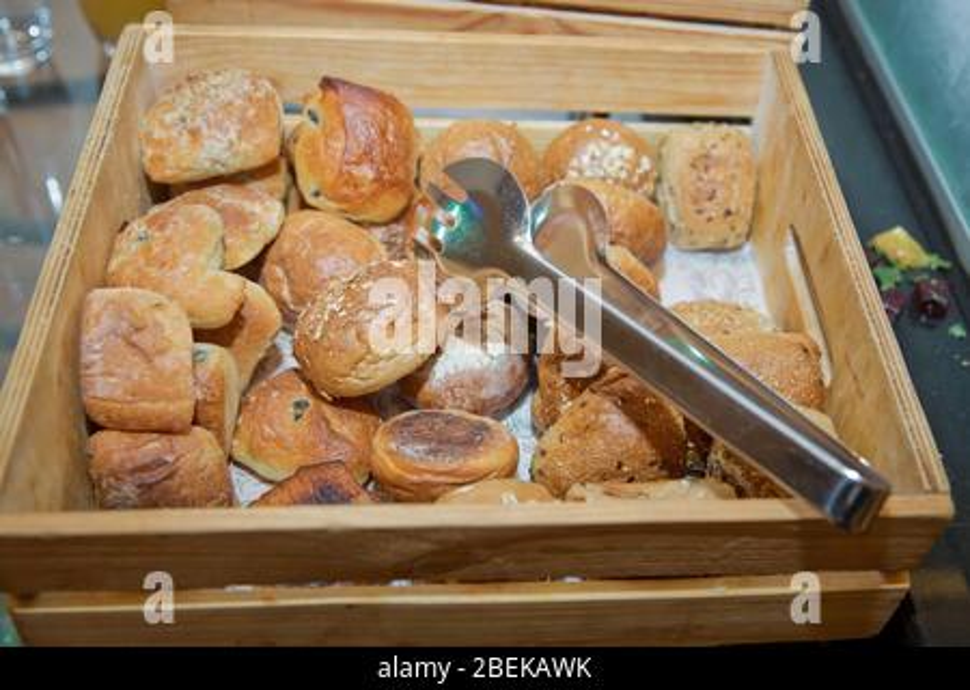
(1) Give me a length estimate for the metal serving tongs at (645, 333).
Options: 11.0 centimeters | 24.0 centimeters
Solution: 24.0 centimeters
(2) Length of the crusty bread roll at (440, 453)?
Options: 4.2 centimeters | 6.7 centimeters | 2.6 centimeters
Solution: 6.7 centimeters
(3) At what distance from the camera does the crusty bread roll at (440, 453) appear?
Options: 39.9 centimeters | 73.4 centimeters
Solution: 73.4 centimeters
